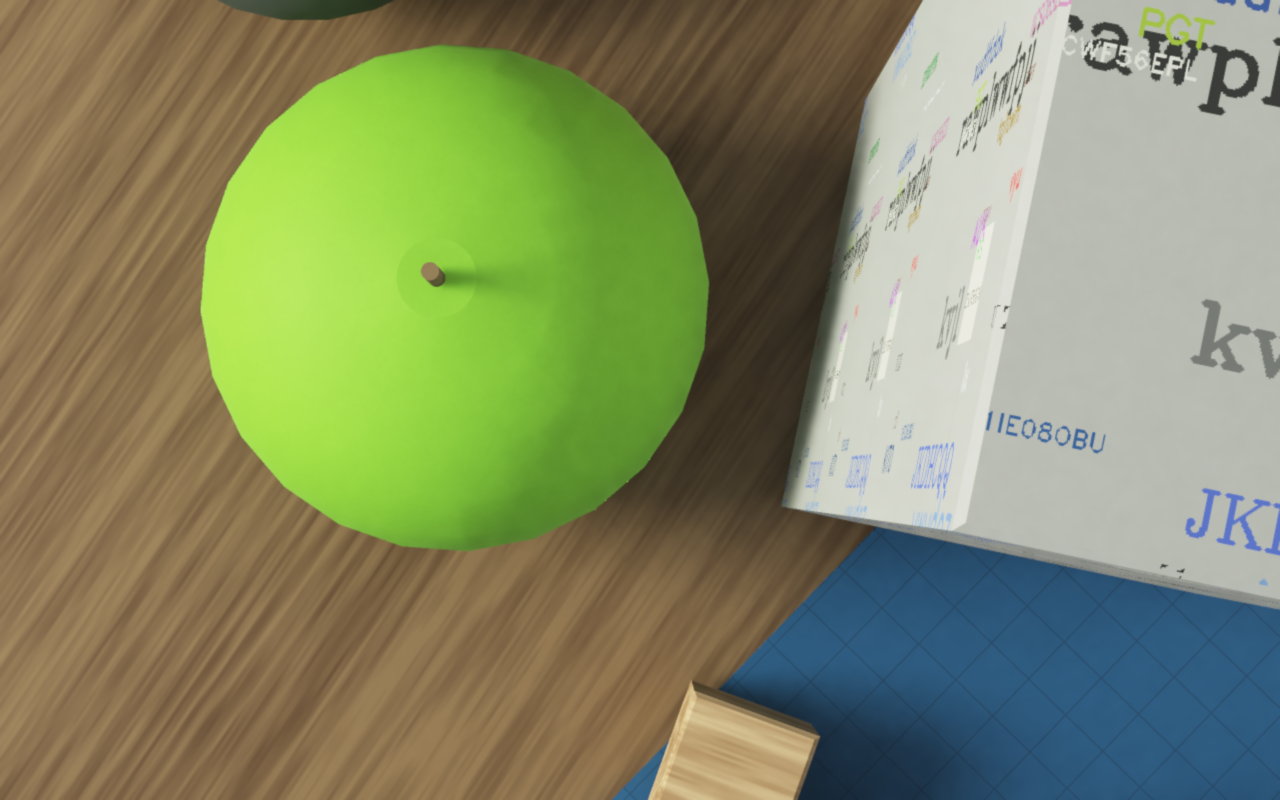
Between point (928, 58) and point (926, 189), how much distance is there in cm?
3.7

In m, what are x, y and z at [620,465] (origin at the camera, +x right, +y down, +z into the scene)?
(-0.003, 0.010, 0.337)

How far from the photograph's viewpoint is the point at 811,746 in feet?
1.185

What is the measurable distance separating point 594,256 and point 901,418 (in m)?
0.104

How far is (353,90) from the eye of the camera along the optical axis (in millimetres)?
331

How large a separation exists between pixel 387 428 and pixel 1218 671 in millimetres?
153

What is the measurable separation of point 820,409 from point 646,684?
7.1 centimetres

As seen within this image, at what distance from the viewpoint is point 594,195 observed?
1.061 ft

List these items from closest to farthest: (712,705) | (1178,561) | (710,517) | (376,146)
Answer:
(1178,561), (376,146), (712,705), (710,517)

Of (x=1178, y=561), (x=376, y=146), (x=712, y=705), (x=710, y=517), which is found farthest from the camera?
(x=710, y=517)

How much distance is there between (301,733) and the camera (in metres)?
0.385

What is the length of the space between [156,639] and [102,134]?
87mm

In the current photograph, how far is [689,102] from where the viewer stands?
389mm

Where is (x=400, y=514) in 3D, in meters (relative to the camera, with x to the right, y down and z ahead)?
(-0.035, 0.017, 0.331)

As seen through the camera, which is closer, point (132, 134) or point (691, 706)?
point (691, 706)

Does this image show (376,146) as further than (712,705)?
No

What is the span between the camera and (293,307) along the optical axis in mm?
320

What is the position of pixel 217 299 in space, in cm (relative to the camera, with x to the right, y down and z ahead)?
(-6.2, -1.5, 33.3)

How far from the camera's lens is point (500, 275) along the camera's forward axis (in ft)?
1.039

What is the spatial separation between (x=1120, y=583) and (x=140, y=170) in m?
0.181

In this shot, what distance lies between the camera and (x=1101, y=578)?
0.383m

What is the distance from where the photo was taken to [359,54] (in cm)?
38.9

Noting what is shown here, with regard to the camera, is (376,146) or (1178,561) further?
(376,146)
